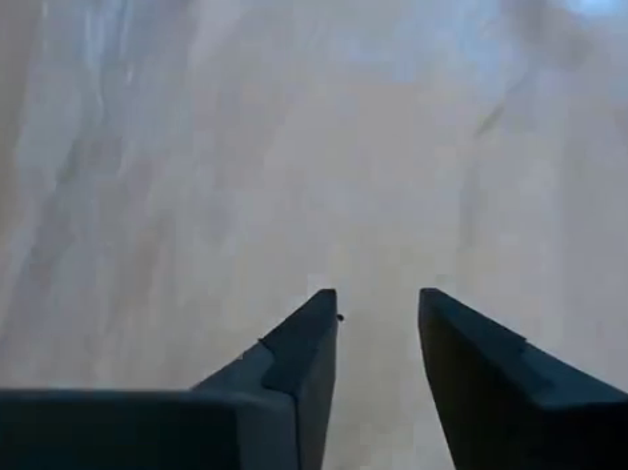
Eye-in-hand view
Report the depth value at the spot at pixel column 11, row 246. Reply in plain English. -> It's roughly 0.162 m from the lens.
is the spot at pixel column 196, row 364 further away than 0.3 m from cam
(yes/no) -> no
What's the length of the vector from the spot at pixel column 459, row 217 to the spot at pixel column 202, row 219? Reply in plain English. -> I'd say 0.103 m.
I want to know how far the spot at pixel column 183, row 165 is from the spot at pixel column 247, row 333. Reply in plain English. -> I'd say 0.072 m.
